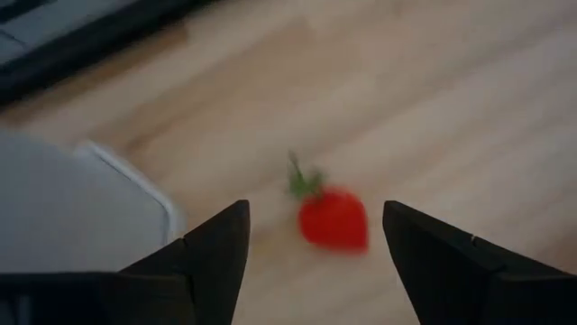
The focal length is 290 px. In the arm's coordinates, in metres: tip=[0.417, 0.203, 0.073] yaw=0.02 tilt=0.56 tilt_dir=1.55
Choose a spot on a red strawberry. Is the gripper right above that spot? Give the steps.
Red strawberry: pixel (334, 219)
Where the gripper would land: (307, 219)
Offset right in the picture: about 0.015 m
Offset up in the picture: about 0.000 m
Picture right, in the arm's axes = (cos(yaw), sin(yaw)) = (cos(0.02), sin(0.02)) = (1.000, 0.020)
Picture up, in the arm's axes = (-sin(yaw), cos(yaw)) = (-0.020, 1.000)
Move = offset right * picture right + offset up * picture up = 0.015 * (1.000, 0.020) + 0.000 * (-0.020, 1.000) = (0.015, 0.000) m
Goal = tip + move = (0.417, 0.203) + (0.015, 0.000) = (0.432, 0.203) m
Length of the move = sqrt(0.015^2 + 0.000^2) = 0.015 m
Lined up (within 0.02 m)? 0.015 < 0.02, so yes
